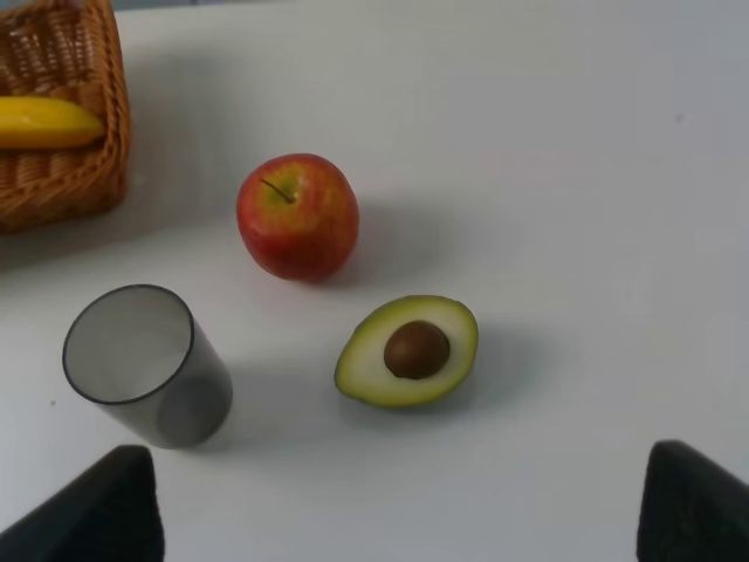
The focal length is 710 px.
| 3D distance between the grey translucent cup at [145, 363] and the brown pit at [409, 351] | 163 mm. |
| true width of the brown pit | 39 mm. |
| the red apple width, estimated | 78 mm. |
